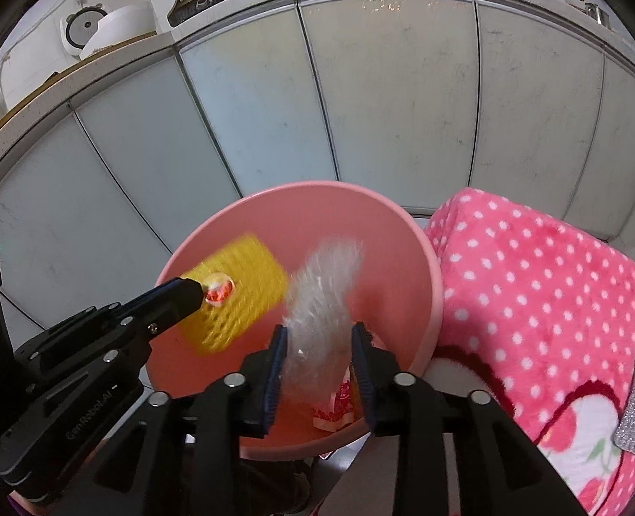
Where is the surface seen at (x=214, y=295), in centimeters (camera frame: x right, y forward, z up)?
(-5.9, 13.8, -2.1)

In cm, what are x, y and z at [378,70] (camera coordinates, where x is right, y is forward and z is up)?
(14.0, 47.3, 43.5)

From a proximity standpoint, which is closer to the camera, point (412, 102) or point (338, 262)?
point (338, 262)

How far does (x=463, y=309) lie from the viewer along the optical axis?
12.6 cm

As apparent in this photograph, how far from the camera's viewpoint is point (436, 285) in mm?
135

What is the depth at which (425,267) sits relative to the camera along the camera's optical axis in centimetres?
15.0

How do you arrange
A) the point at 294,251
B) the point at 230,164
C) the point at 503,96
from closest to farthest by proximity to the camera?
1. the point at 294,251
2. the point at 503,96
3. the point at 230,164

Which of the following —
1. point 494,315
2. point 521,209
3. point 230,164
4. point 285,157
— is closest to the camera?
point 494,315

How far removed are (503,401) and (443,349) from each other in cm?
4.8

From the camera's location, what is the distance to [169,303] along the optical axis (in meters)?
0.113

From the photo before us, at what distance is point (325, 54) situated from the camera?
1.537 ft

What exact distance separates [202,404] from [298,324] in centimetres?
7.1

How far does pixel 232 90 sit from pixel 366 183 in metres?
0.485

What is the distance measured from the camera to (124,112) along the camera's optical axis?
0.408 metres

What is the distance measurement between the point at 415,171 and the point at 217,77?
0.625 m

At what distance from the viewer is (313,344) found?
127mm

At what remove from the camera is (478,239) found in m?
0.153

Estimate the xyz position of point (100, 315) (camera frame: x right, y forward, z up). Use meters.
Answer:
(-0.122, 0.104, -0.031)

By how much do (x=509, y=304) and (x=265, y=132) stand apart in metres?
0.740

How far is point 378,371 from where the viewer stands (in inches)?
3.33

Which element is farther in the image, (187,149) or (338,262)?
(187,149)

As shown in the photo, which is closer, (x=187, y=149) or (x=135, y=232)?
(x=135, y=232)

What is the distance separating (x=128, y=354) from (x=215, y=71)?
2.474 feet
